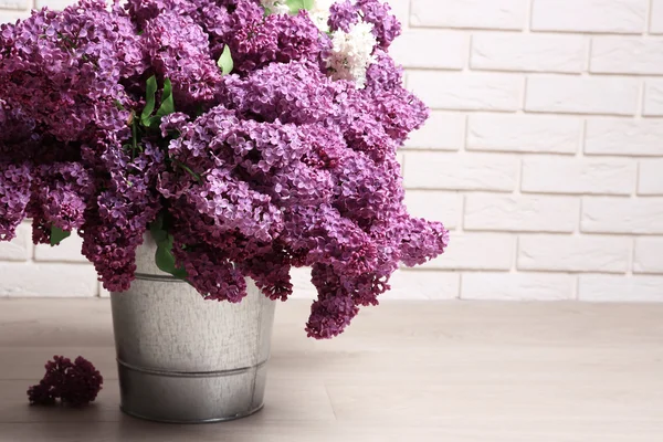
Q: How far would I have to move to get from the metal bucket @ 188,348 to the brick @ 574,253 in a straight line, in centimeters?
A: 114.7 cm
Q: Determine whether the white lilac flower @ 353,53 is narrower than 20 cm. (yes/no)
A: yes
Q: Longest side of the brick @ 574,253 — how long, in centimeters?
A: 21.0 cm
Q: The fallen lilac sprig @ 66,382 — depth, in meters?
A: 1.922 m
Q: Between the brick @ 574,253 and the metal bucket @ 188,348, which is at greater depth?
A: the brick
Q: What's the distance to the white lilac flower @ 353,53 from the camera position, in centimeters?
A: 183.6 cm
